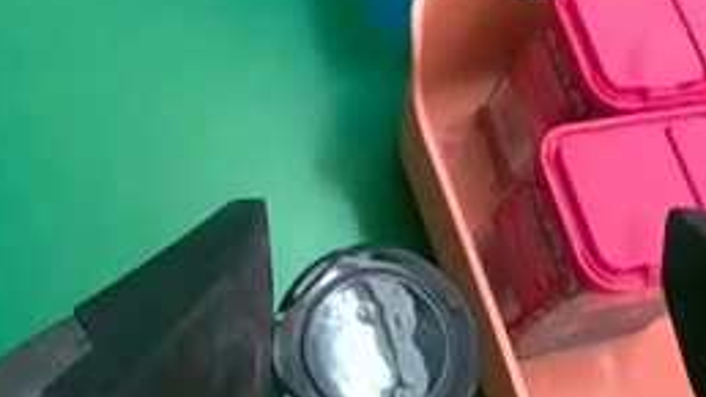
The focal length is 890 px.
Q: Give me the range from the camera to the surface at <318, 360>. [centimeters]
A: 18.1 cm
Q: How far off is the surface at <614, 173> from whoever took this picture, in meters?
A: 0.239 m
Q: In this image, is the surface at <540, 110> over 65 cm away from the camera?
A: no
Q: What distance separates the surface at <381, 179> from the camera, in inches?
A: 12.8 in
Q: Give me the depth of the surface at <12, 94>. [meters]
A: 0.310 m
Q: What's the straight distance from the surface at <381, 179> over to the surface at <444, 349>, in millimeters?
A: 141 mm
